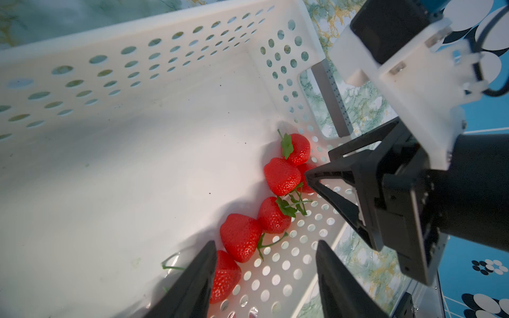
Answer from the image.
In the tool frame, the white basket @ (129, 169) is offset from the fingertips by 4.4 in to the left, 0.3 in up and 2.6 in forward.
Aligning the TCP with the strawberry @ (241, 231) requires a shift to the left.
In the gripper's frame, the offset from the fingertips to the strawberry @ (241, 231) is 0.8 in to the left, 2.5 in down and 2.5 in forward.
